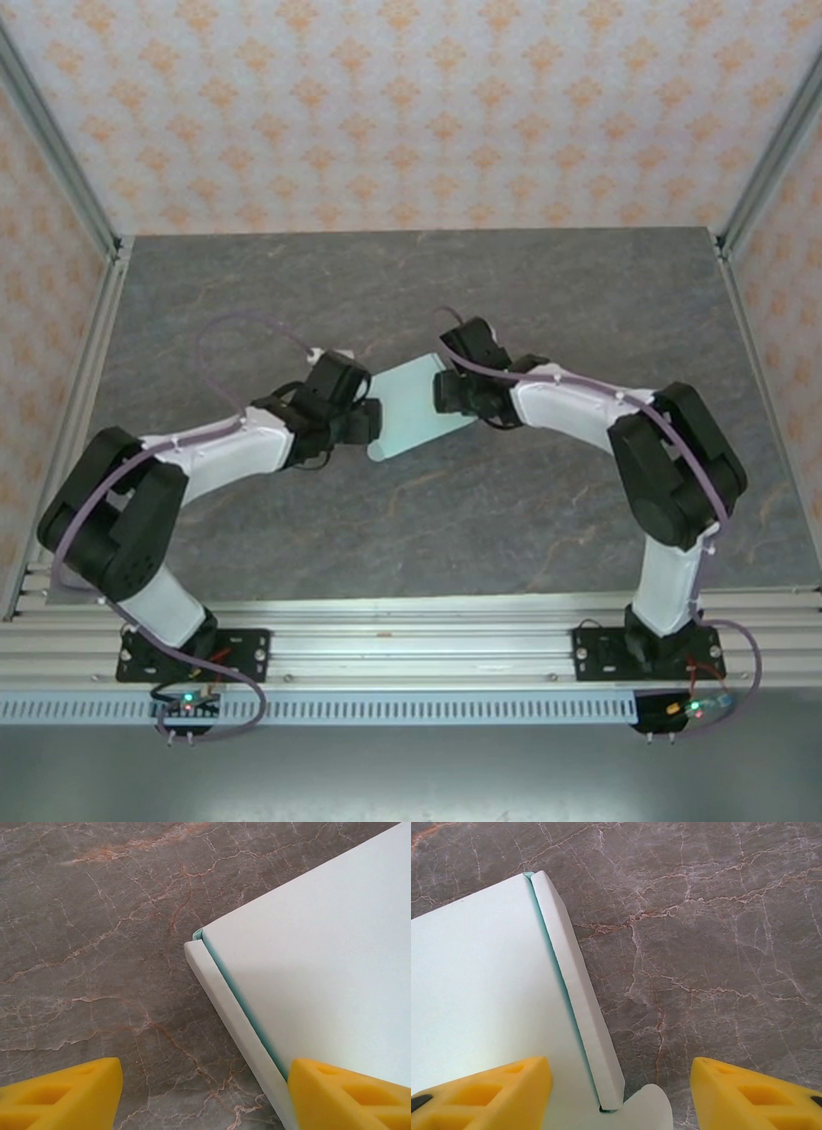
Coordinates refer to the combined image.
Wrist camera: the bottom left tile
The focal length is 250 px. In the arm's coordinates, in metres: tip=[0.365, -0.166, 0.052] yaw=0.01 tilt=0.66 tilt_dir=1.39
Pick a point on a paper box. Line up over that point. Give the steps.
Paper box: pixel (321, 963)
Going straight down, the gripper lands at: (195, 1057)
Gap right in the picture: about 0.050 m
Gap up in the picture: about 0.041 m
Picture right, in the arm's axes = (cos(yaw), sin(yaw)) = (cos(0.01), sin(0.01)) = (1.000, 0.010)
Picture up, in the arm's axes = (-sin(yaw), cos(yaw)) = (-0.010, 1.000)
Move = gap right * picture right + gap up * picture up = 0.050 * (1.000, 0.010) + 0.041 * (-0.010, 1.000) = (0.050, 0.042) m
Goal = tip + move = (0.365, -0.166) + (0.050, 0.042) = (0.415, -0.124) m
Distance to move = sqrt(0.050^2 + 0.042^2) = 0.065 m
Lined up to begin with (within 0.02 m)? 0.065 >= 0.02, so no
